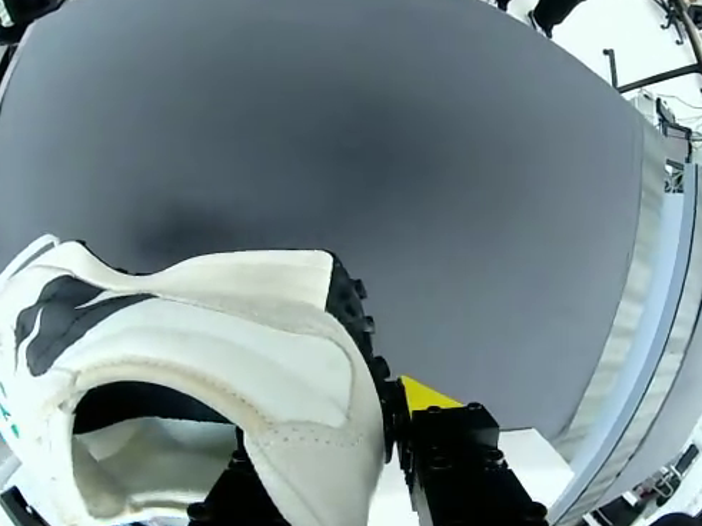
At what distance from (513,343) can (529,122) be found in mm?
327

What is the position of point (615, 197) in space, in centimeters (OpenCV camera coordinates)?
(46.0, -11.6, 36.8)

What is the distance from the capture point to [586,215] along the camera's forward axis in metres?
0.368

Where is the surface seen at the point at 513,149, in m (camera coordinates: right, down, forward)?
(0.219, -0.156, 0.347)

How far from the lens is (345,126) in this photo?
1.089 ft

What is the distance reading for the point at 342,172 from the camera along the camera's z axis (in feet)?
1.117

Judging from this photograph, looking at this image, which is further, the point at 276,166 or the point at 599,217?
the point at 599,217

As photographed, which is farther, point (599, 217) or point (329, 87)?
point (599, 217)

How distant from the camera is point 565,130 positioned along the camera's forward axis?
1.133ft

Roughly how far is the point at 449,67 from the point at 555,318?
0.403 metres

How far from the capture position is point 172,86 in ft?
1.004

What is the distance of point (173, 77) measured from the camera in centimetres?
30.4

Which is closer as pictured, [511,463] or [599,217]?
[511,463]

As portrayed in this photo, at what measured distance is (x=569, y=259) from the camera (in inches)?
14.85

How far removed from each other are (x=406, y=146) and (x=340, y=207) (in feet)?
0.358

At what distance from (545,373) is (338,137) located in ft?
1.584

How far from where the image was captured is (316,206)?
0.345 meters

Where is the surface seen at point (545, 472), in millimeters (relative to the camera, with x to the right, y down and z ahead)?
(285, 317, 299)

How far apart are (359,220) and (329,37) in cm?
24.7

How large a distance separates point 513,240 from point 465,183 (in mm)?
105

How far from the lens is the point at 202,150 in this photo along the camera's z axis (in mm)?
325
